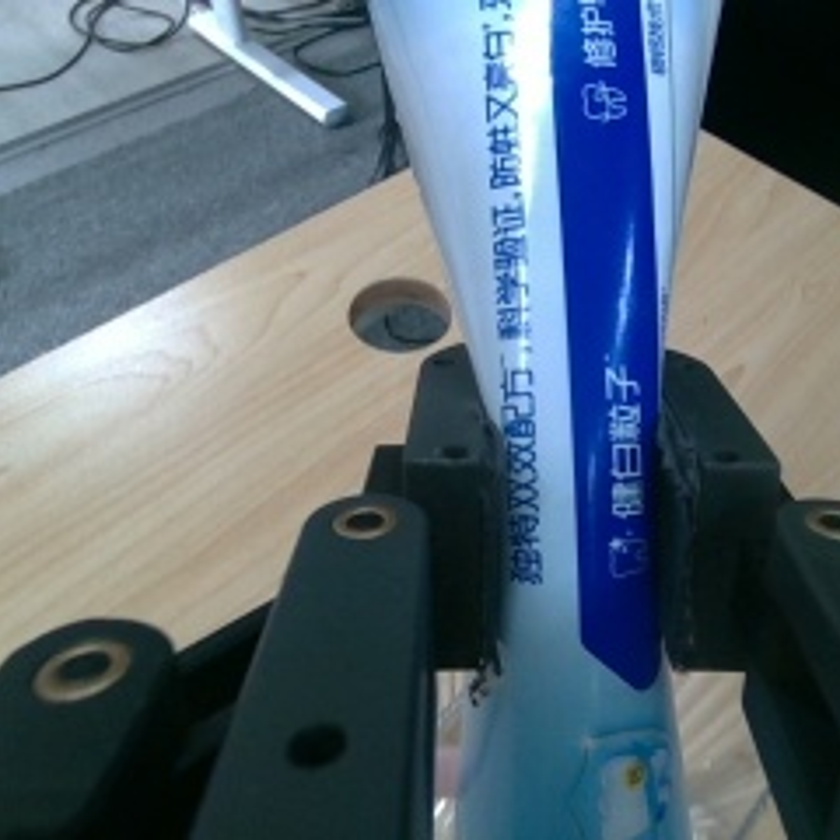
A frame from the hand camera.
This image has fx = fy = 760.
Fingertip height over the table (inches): 6.9
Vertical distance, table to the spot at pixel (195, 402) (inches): 0.0
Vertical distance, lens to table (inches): 10.4
